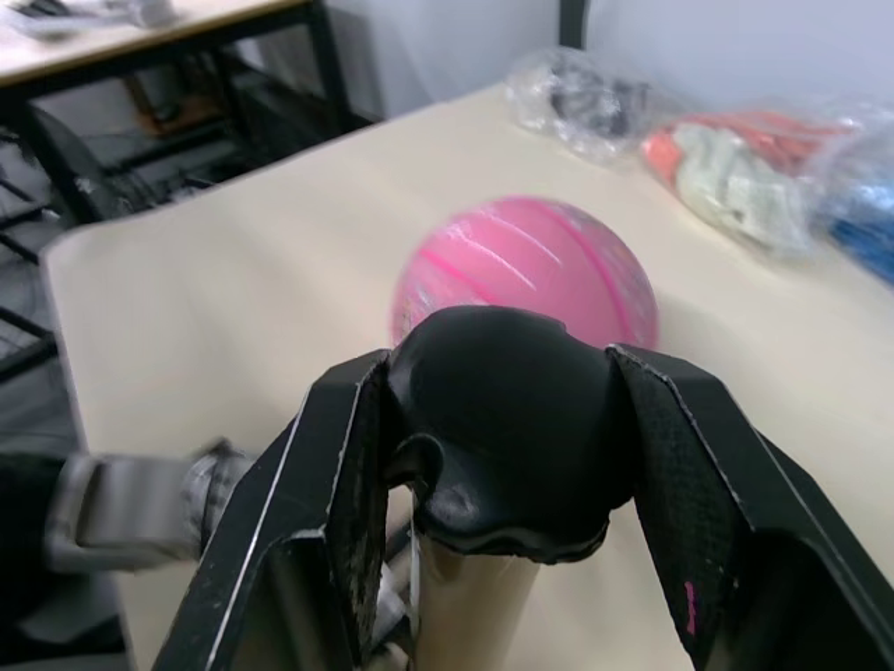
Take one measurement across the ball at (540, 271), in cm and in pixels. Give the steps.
Real size ≈ 16.0 cm
Edge pixels: (403, 270), (645, 273)
Apparent size = √((645 - 403)² + (273 - 270)²) = 242 px
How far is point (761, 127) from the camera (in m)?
0.613
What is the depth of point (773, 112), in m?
0.636
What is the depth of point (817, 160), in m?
0.551
